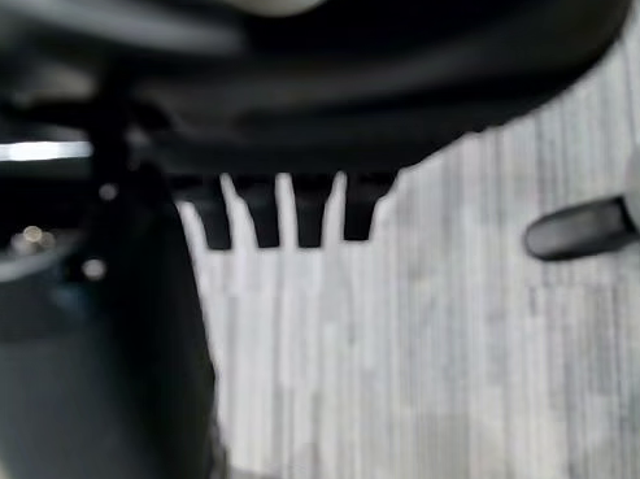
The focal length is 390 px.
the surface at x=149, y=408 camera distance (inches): 2
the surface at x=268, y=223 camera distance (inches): 5
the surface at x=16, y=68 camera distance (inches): 2
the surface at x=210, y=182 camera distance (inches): 4
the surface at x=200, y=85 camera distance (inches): 2
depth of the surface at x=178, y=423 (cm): 7
